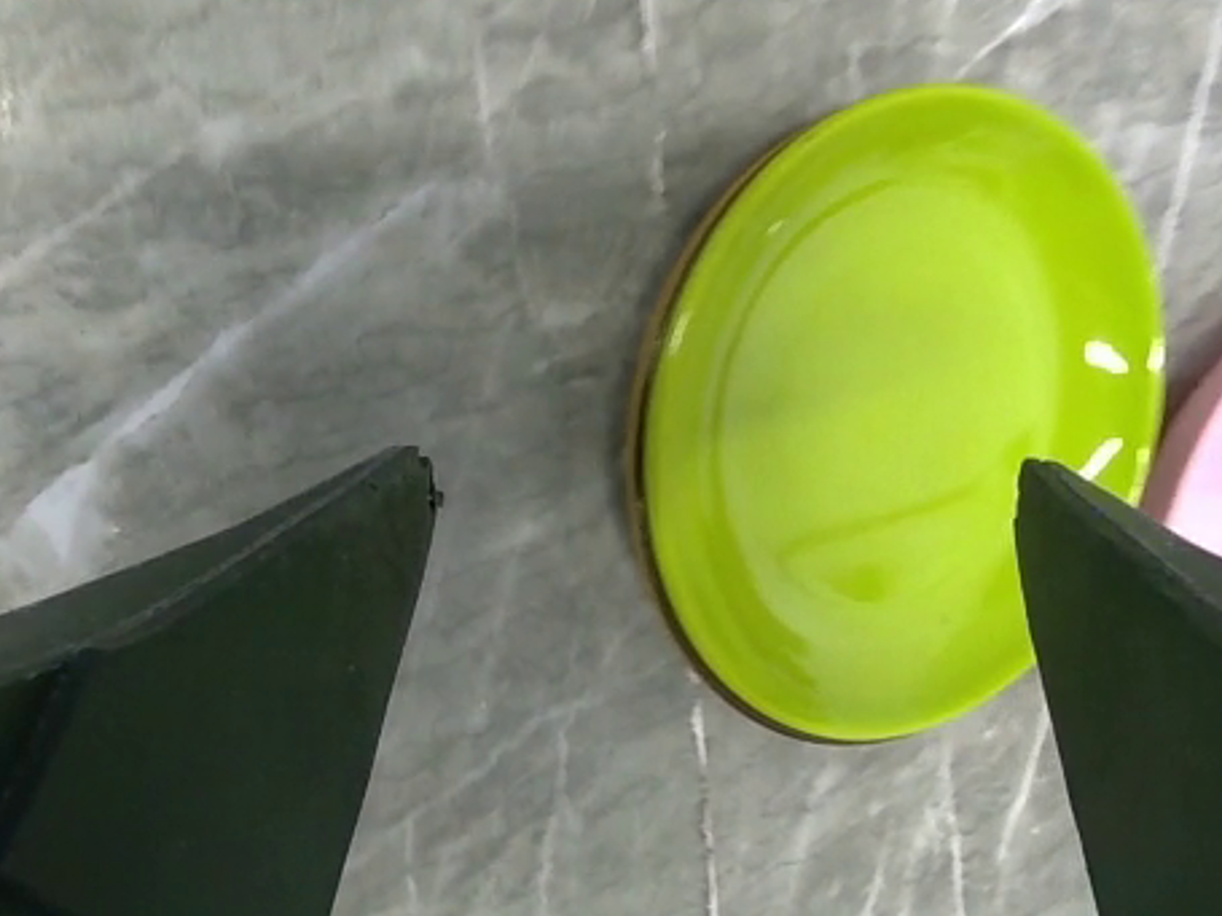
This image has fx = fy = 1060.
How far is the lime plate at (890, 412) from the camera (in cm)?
24.3
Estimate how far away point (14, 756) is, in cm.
6.7
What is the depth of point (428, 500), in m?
0.149
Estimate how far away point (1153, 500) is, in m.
0.317
